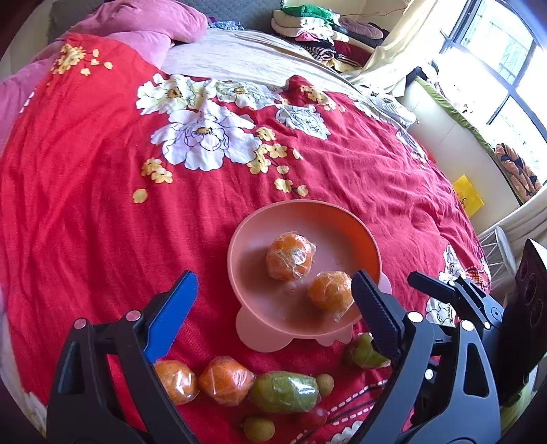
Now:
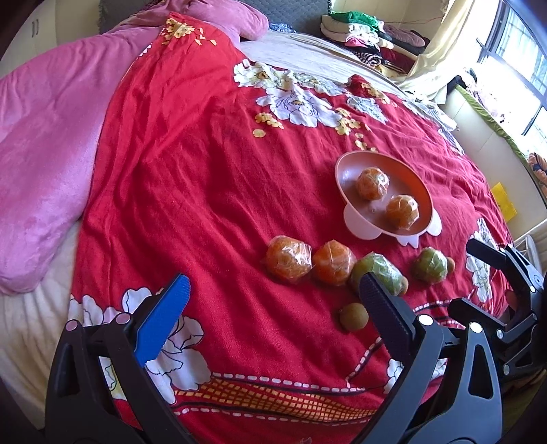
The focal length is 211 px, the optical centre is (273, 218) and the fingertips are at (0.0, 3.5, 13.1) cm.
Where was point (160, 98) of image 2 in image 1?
[33, 170]
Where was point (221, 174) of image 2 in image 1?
[97, 268]
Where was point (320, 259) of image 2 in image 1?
[205, 385]
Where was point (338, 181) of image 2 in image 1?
[232, 269]
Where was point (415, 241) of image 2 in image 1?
[347, 332]
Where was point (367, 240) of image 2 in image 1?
[271, 352]
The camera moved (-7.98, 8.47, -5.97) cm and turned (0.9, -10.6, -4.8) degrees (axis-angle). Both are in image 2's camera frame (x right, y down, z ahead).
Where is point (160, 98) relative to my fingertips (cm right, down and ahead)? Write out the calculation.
Match in image 1: (33, 170)
Lens distortion: significant, but it mostly cancels in the depth
With the camera's turn undone = (33, 170) rotated by (-0.9, 10.6, 4.8) degrees = (112, 166)
Disparity in y = 166 − 98 = 68 px
Pixels from centre = 166 − 218 = -52 px
Depth = (focal length × move down − pixels from centre × move ahead) ÷ disparity = (211 × 8.47 − (-52) × (-5.97)) ÷ 68 = (1787.17 − 310.44) ÷ 68 = 1476.73 ÷ 68 = 21.7 cm
Right of the camera ≈ -15.0 cm
Down from the camera ≈ -15.9 cm
From the fingertips = (right, down, depth) − fingertips = (-15.0, -15.9, 21.7) − (0.0, 3.5, 13.1) = (-15.0, -19.4, 8.6) cm
Between the fingers? no
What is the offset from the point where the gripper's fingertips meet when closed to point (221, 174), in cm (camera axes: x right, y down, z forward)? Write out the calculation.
Match in image 1: (97, 268)
Lens distortion: too large to triangulate
Estimated depth ≈ 22.5 cm
Right of the camera ≈ -5.7 cm
Down from the camera ≈ -4.8 cm
From the fingertips = (right, down, depth) − fingertips = (-5.7, -4.8, 22.5) − (0.0, 3.5, 13.1) = (-5.7, -8.3, 9.4) cm
Between the fingers? no
